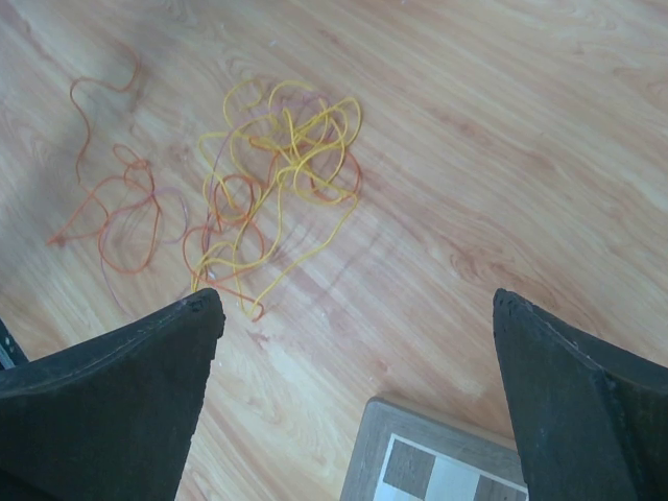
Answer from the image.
In this photo, of the point at [28, 468] and the point at [615, 177], the more distant one is the point at [615, 177].
The point at [307, 235] has a depth from the camera of thirty-eight centimetres.
The distance from the point at [277, 69] to the point at [615, 177] is thirty centimetres.
In this photo, of the point at [653, 195] and the point at [277, 69], the more distant one is the point at [277, 69].
